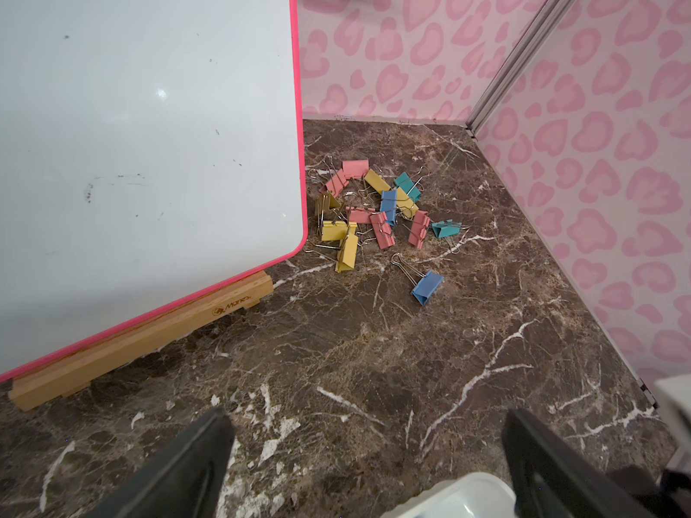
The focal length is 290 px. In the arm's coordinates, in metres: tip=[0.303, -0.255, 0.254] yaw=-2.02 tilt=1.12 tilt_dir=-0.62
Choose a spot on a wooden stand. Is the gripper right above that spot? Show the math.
Wooden stand: at (67, 374)
Where the gripper would land: (282, 459)
Error right in the picture ≈ -0.167 m
Error up in the picture ≈ 0.043 m
Picture right, in the arm's axes = (cos(yaw), sin(yaw)) = (cos(-2.02), sin(-2.02)) = (-0.434, -0.901)
Picture up, in the arm's axes = (-sin(yaw), cos(yaw)) = (0.901, -0.434)
Move = error right × picture right + error up × picture up = -0.167 × (-0.434, -0.901) + 0.043 × (0.901, -0.434) = (0.111, 0.132) m
New position = tip + move = (0.303, -0.255) + (0.111, 0.132) = (0.414, -0.123) m
Distance to move = √(0.111² + 0.132²) = 0.172 m
Lined up (within 0.02 m)? 0.172 ≥ 0.02, so no
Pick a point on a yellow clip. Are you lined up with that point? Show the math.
Yellow clip: at (372, 177)
Where the gripper would land: (282, 459)
Error right in the picture ≈ 0.082 m
Error up in the picture ≈ 0.376 m
Picture right, in the arm's axes = (cos(yaw), sin(yaw)) = (cos(-2.02), sin(-2.02)) = (-0.434, -0.901)
Picture up, in the arm's axes = (-sin(yaw), cos(yaw)) = (0.901, -0.434)
Move = error right × picture right + error up × picture up = 0.082 × (-0.434, -0.901) + 0.376 × (0.901, -0.434) = (0.303, -0.237) m
New position = tip + move = (0.303, -0.255) + (0.303, -0.237) = (0.606, -0.492) m
Distance to move = √(0.303² + (-0.237)²) = 0.385 m
Lined up (within 0.02 m)? 0.385 ≥ 0.02, so no
